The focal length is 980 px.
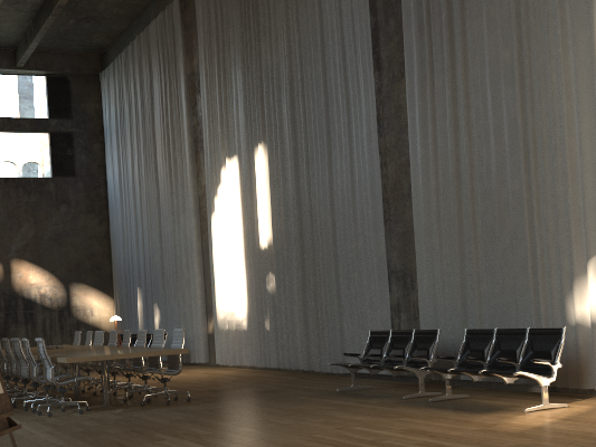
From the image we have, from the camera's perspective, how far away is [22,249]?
96.7 feet

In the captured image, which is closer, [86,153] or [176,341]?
[176,341]

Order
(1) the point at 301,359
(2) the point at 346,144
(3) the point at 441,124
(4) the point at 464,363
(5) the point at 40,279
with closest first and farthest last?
(4) the point at 464,363
(3) the point at 441,124
(2) the point at 346,144
(1) the point at 301,359
(5) the point at 40,279

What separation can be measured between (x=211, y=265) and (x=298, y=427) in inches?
481

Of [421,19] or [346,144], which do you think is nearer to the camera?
[421,19]

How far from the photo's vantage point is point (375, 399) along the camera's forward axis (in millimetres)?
12178

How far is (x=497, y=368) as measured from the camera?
35.6 feet

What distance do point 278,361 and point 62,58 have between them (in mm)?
15417

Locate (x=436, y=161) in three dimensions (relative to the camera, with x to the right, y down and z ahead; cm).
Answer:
(191, -85, 1355)

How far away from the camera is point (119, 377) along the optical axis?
2057cm

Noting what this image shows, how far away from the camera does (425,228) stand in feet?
45.2

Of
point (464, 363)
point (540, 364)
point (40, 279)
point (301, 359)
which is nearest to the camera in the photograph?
point (540, 364)

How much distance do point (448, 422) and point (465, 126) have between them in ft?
15.7

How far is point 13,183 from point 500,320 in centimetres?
2062

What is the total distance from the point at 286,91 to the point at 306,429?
952 cm

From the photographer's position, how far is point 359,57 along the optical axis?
1552 centimetres

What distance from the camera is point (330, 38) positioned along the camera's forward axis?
16416 mm

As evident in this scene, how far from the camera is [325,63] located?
1664cm

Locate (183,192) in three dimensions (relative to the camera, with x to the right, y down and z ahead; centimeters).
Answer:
(-270, -71, 2351)

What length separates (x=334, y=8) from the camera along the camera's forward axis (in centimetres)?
1620

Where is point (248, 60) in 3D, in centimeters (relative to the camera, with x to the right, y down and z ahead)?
(-96, -319, 1969)

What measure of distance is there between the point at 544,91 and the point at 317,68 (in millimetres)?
6064
